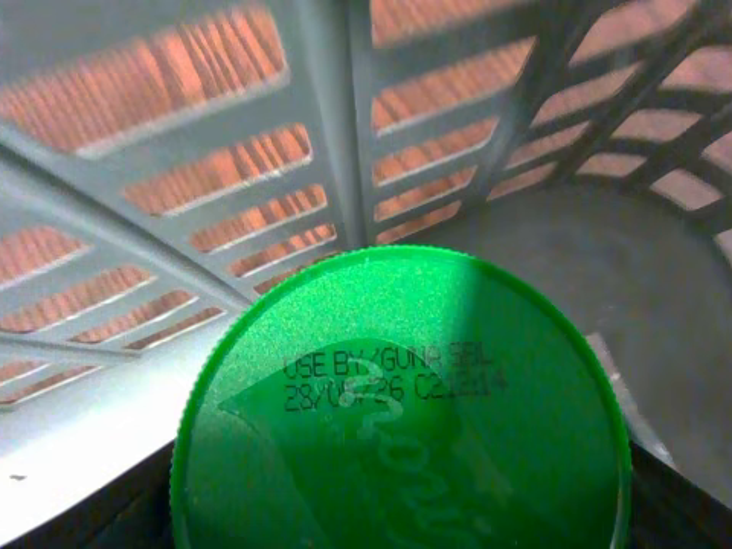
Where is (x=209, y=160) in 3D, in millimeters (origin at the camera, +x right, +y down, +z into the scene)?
(-21, -15, 67)

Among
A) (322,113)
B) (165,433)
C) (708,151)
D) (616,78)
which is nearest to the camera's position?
(322,113)

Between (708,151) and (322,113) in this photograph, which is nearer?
(322,113)

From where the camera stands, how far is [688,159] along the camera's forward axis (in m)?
0.136

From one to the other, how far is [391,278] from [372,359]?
13 mm

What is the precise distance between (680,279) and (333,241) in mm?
121

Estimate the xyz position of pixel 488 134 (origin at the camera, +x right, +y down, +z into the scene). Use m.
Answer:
(0.026, -0.029, 0.102)

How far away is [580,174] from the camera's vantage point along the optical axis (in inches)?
6.16

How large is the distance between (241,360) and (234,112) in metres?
0.036

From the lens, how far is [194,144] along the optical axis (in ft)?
0.206

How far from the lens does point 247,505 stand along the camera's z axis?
0.070 meters

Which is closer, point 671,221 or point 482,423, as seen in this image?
point 482,423

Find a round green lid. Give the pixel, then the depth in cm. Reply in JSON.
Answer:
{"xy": [401, 403], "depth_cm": 7.3}

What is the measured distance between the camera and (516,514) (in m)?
0.068

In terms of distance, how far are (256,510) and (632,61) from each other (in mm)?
105

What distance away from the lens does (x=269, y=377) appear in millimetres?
74

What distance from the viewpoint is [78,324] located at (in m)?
0.105

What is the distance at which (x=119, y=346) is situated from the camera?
0.431 ft
